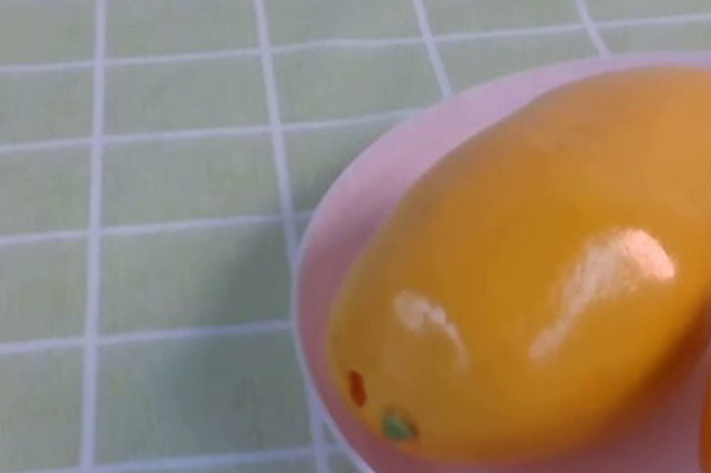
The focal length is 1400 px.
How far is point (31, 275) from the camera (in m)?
0.33
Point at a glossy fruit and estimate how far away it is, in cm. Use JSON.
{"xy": [541, 280], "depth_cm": 24.7}
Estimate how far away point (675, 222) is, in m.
0.26
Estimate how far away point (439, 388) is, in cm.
24.6
